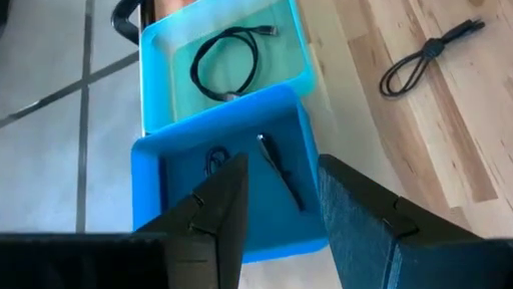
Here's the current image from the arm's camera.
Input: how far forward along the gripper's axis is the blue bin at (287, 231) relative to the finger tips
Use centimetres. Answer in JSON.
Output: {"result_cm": 23.1}
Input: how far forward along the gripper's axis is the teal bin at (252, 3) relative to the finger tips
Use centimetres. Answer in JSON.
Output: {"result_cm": 44.6}
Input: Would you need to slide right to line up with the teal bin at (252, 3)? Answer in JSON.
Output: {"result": false}
